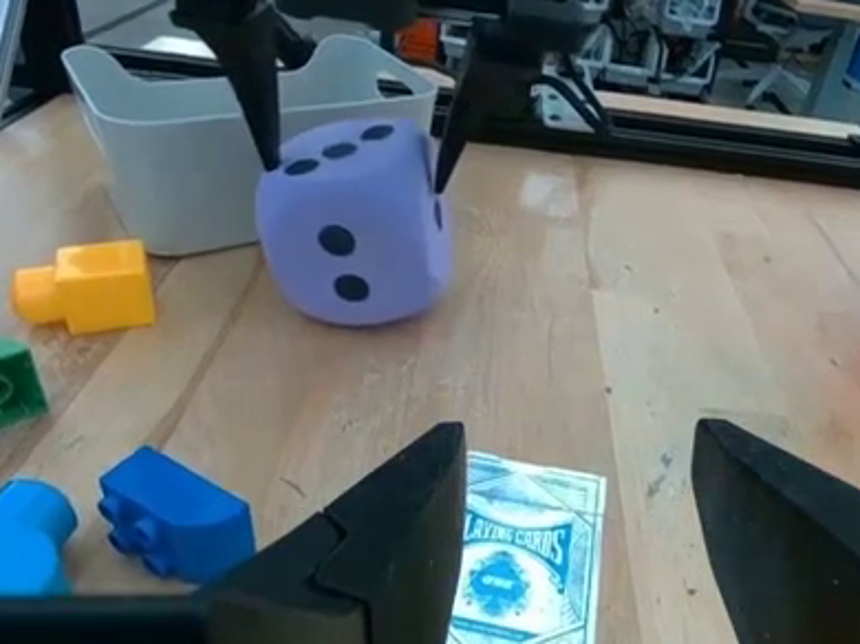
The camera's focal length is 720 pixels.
Could you tell me whether the die at column 351, row 210 would fit into a gap 37 mm wide?
=> Nope.
